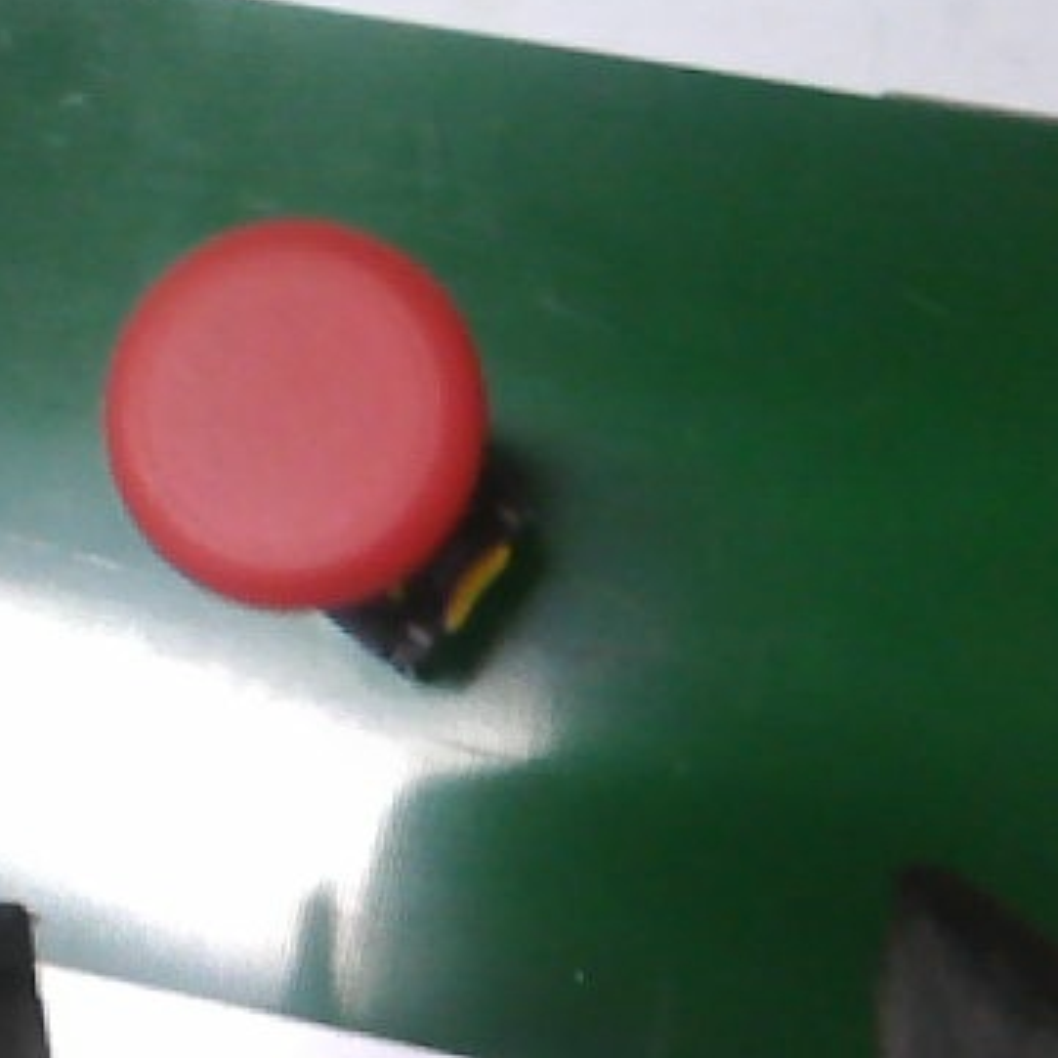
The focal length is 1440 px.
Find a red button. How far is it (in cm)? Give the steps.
Pixel: (297, 420)
Opposite edges: (296, 221), (296, 605)
Apparent size = 605 - 221 = 384 px
Actual size ~ 3.7 cm
Depth = focal length * actual size / apparent size = 1440 * 3.7 / 384 = 13.9 cm
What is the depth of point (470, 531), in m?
0.177
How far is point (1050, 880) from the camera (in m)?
0.202
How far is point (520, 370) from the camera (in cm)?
21.6
